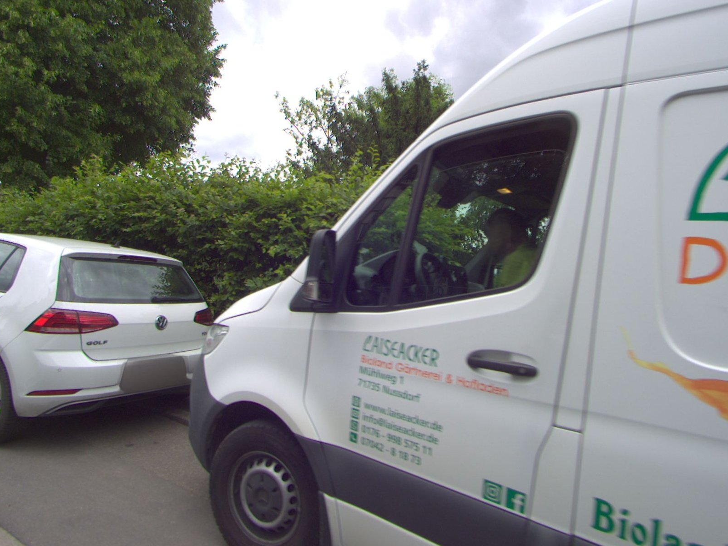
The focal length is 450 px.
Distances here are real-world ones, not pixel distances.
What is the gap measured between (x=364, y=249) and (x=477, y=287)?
601 millimetres

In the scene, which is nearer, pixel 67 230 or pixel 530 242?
pixel 530 242

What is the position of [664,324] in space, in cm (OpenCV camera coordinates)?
(79, 13, 117)

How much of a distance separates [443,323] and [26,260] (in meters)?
3.29

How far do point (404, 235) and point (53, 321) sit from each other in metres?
2.63

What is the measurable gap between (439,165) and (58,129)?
41.7ft

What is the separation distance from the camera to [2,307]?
322 centimetres

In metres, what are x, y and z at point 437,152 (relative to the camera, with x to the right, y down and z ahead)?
(0.30, -0.48, 1.85)

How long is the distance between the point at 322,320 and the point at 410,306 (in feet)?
1.41

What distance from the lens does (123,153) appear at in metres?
14.7

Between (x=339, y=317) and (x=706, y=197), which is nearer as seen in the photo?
(x=706, y=197)

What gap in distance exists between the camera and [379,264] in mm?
2126

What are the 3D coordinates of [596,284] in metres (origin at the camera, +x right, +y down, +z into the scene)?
(0.71, 0.03, 1.36)

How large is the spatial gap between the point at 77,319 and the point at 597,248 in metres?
3.16

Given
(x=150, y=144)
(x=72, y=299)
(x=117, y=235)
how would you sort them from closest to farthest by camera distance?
(x=72, y=299) → (x=117, y=235) → (x=150, y=144)

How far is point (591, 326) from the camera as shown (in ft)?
4.60

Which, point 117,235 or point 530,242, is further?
point 117,235

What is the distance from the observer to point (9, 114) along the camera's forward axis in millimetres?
10399

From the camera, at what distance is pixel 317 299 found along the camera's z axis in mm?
1774

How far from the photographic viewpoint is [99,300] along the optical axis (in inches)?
130

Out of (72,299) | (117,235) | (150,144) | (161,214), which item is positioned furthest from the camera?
(150,144)

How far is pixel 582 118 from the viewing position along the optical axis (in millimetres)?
1283

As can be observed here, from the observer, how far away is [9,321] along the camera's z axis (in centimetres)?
312
